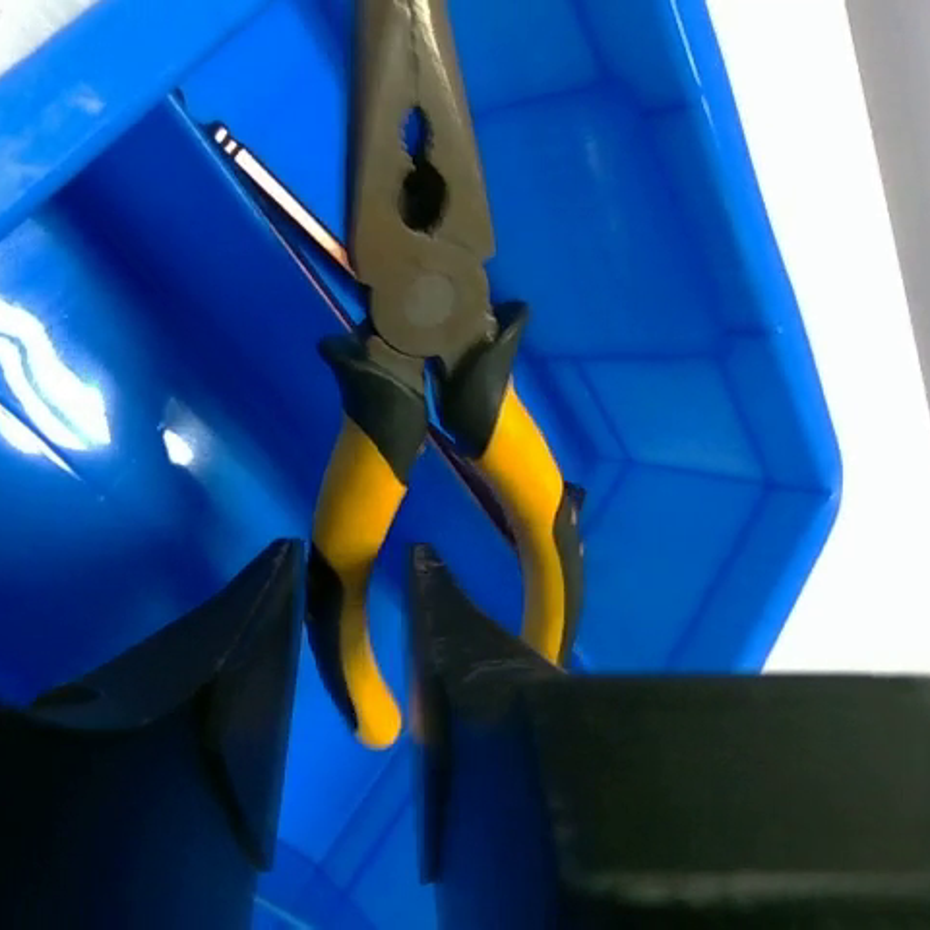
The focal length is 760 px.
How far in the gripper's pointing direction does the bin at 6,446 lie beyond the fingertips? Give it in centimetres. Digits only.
1.9
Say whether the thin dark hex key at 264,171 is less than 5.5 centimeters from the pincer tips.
no
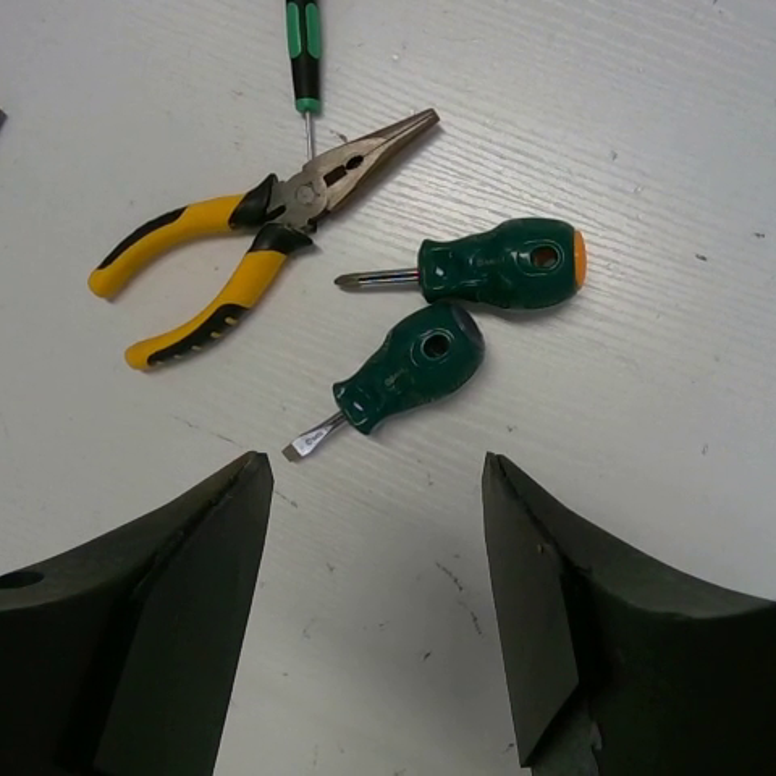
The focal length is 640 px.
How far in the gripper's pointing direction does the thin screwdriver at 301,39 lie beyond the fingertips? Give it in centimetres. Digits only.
19.0
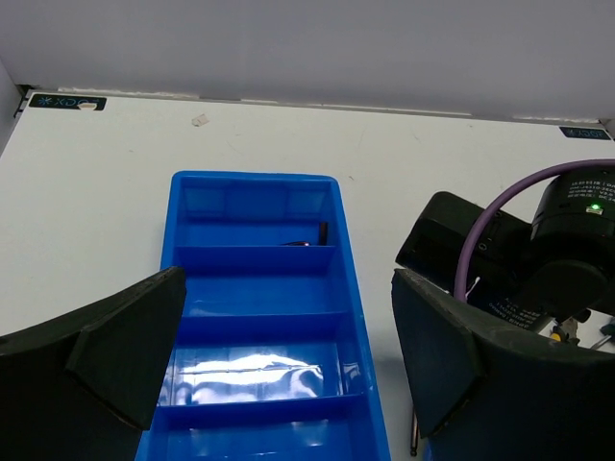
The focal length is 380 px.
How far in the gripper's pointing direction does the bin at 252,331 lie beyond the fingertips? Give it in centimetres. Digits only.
9.5
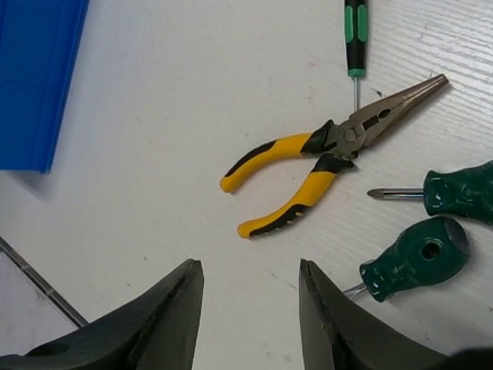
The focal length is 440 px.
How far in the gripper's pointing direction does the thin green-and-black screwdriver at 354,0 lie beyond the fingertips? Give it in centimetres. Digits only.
18.4
